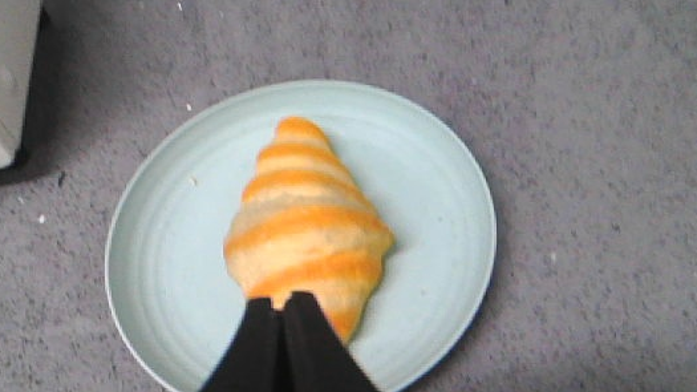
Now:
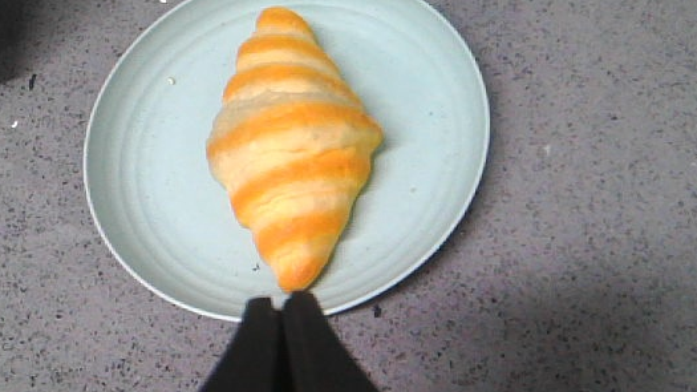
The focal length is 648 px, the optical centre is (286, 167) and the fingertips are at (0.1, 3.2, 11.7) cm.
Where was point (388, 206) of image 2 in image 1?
[398, 308]
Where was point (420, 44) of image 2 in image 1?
[429, 154]
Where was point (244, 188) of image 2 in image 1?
[259, 285]
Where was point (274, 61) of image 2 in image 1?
[291, 166]
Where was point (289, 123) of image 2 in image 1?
[304, 225]
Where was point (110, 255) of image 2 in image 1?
[125, 349]
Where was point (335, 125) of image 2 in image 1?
[347, 228]
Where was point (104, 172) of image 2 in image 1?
[124, 267]
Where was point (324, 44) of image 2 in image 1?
[338, 151]
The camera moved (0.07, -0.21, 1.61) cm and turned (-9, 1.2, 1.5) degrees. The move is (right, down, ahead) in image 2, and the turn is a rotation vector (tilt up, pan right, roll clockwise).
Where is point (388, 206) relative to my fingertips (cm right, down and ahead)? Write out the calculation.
In image 1: (398, 308)
Lens distortion: small
With the camera's turn undone = (398, 308) rotated by (9, -1.2, -1.5) degrees = (384, 201)
Shift in y = 201 - 206 = -5 px, too small to triangulate
Estimated depth ~ 31.4 cm
Right of the camera = (x - centre x) * depth / focal length = (388 - 286) * 31.4 / 648 = 4.9 cm
Down from the camera = (y - centre y) * depth / focal length = (206 - 167) * 31.4 / 648 = 1.9 cm
From the fingertips = (right, down, depth) - fingertips = (4.9, 1.9, 31.4) - (0.1, 3.2, 11.7) = (4.8, -1.3, 19.7) cm
If I closed now, would that point be between the fingertips? no
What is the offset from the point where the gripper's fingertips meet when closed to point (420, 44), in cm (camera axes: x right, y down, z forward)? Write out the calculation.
In image 1: (429, 154)
Lens distortion: small
With the camera's turn undone = (429, 154) rotated by (9, -1.2, -1.5) degrees = (415, 48)
Shift in x = 415 - 420 = -5 px, too small to triangulate
Estimated depth ~ 34.4 cm
Right of the camera = (x - centre x) * depth / focal length = (420 - 286) * 34.4 / 648 = 7.1 cm
Down from the camera = (y - centre y) * depth / focal length = (44 - 167) * 34.4 / 648 = -6.5 cm
From the fingertips = (right, down, depth) - fingertips = (7.1, -6.5, 34.4) - (0.1, 3.2, 11.7) = (7.0, -9.7, 22.7) cm
If I closed now, would that point be between the fingertips? no
